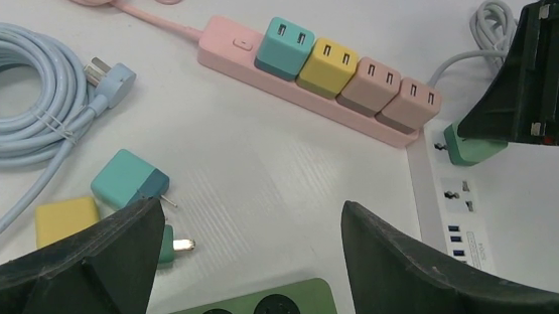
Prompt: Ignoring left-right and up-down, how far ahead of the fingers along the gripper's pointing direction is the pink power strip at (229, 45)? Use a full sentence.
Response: The approach-axis offset between the TCP and the pink power strip at (229, 45) is 23.5 cm.

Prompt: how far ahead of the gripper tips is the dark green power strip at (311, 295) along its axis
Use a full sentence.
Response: The along-axis distance from the fingertips to the dark green power strip at (311, 295) works out to 2.8 cm.

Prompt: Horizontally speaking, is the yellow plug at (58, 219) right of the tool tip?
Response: no

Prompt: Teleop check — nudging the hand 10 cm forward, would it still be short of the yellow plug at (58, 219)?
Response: no

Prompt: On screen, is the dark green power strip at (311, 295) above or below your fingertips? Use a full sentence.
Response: In the picture, the dark green power strip at (311, 295) is below the fingertips.

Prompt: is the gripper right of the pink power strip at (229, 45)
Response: yes

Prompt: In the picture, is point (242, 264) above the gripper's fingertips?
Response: No.

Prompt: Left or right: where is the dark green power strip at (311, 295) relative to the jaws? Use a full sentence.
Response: For alignment with the dark green power strip at (311, 295), the direction of travel is right.

